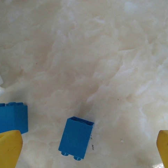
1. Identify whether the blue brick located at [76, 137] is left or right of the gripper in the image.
left
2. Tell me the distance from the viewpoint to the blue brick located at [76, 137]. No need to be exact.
I'd estimate 16 cm.
